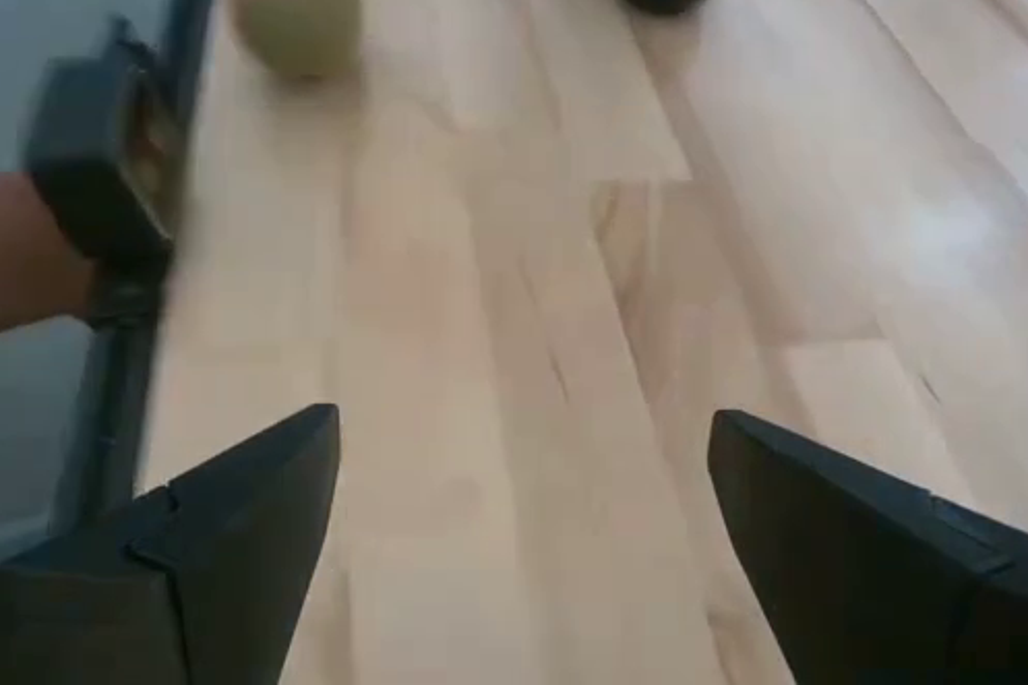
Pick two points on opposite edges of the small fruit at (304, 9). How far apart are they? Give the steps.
Physical size ≈ 4.8 cm
Opposite edges: (232, 9), (358, 9)
Size in pixels = 358 - 232 = 126 px
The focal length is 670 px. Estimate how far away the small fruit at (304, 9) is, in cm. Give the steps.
Distance = focal length · physical size / size in pixels = 670 · 4.8 / 126 = 25.5 cm
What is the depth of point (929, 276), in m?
0.248
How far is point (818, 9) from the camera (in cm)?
34.7
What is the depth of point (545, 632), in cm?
17.1
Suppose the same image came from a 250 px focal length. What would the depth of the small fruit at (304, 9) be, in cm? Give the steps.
Distance = focal length · physical size / size in pixels = 250 · 4.8 / 126 = 9.5 cm
